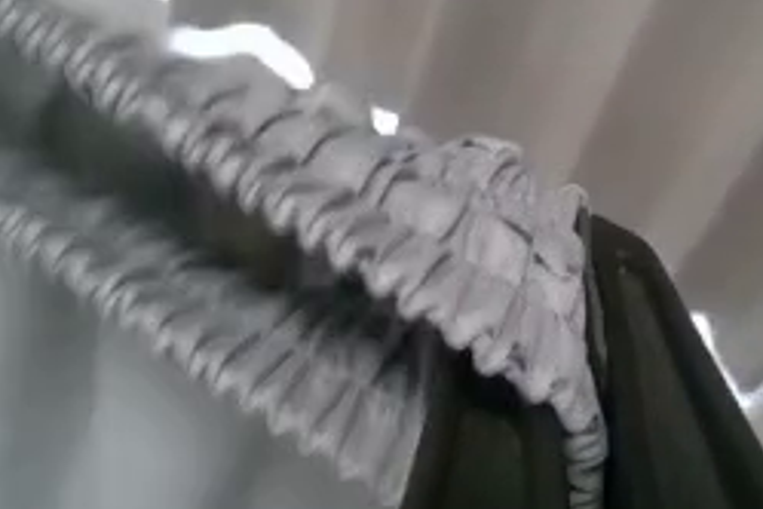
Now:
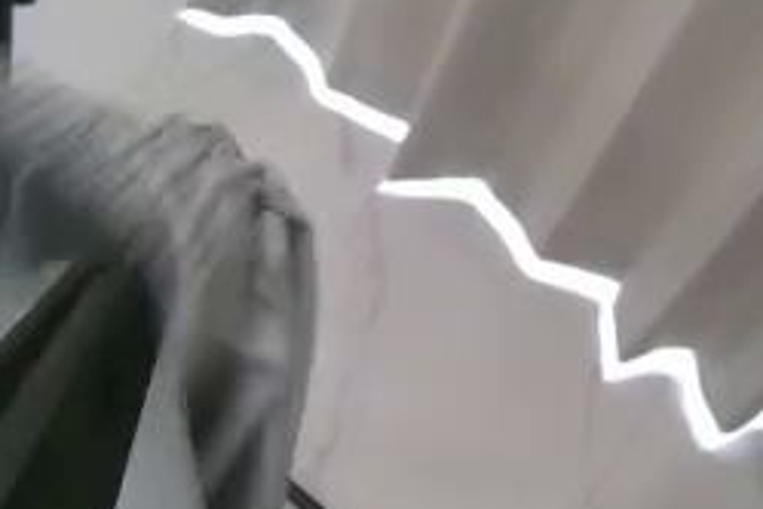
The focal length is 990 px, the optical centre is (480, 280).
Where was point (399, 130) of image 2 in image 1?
[389, 122]
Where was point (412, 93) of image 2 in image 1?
[399, 87]
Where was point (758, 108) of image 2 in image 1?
[740, 67]
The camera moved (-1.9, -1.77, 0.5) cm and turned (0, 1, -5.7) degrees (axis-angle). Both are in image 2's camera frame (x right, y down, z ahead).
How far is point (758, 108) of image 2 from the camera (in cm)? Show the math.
Same point in image 1: (740, 67)
Lens distortion: small
With the camera's turn undone = (740, 67) rotated by (0, -1, 5.7) degrees = (741, 94)
Shift in x = 741 - 758 = -17 px
Pixels from centre = 741 - 480 = 261 px
Depth = (focal length × move right - pixels from centre × move ahead) / shift = (990 × (-1.9) - 261 × 0.5) / (-17) = (-1881 - 130.5) / (-17) = -2011.5 / (-17) = 118.3 cm
